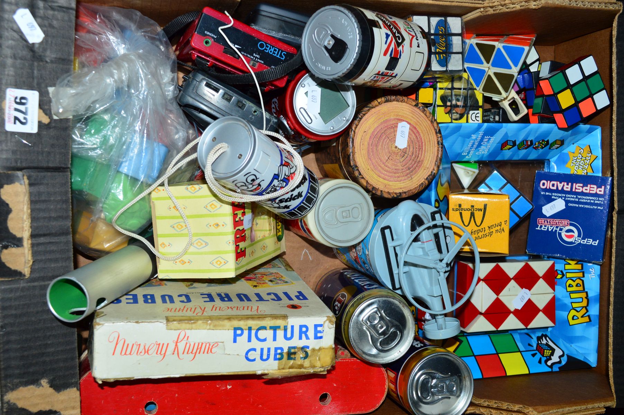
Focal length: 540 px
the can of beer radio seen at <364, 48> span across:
67 mm.
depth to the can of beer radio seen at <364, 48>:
466 mm.
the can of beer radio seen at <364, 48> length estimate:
114 mm.
